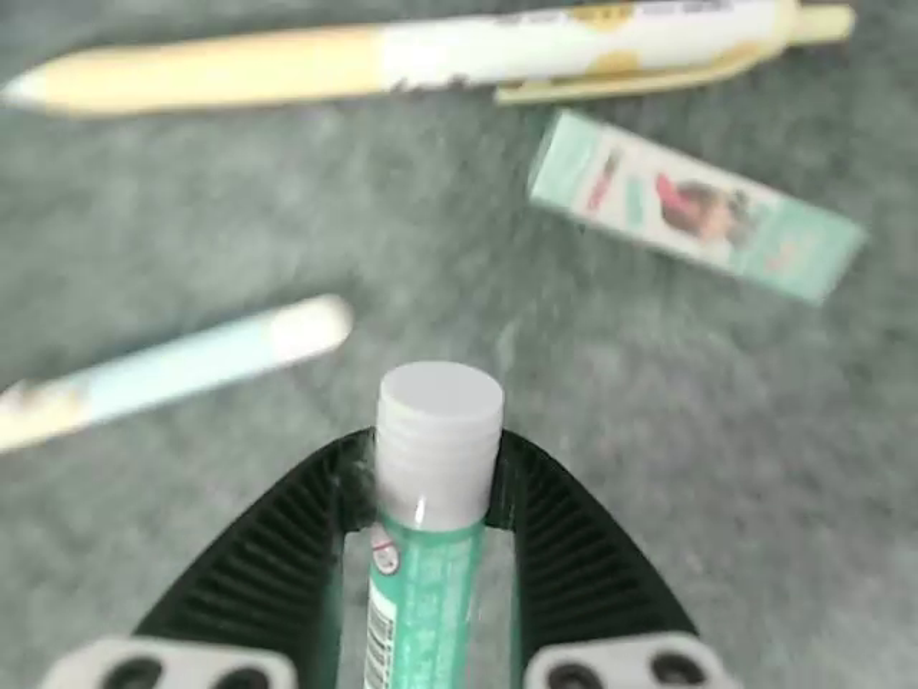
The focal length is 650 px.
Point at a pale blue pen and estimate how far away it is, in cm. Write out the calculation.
Location: (172, 371)
Opposite edges: (163, 343), (180, 397)
Size in pixels = sqrt((180 - 163)^2 + (397 - 343)^2) = 57 px
Actual size: about 1.2 cm
Depth = focal length * actual size / size in pixels = 650 * 1.2 / 57 = 13.7 cm
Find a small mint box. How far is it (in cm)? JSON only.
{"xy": [696, 204], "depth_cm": 11.6}
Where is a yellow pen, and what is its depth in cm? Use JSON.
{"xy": [359, 59], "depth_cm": 11.1}
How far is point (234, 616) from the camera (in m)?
0.082
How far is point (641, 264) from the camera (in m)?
0.138
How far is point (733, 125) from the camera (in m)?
0.124
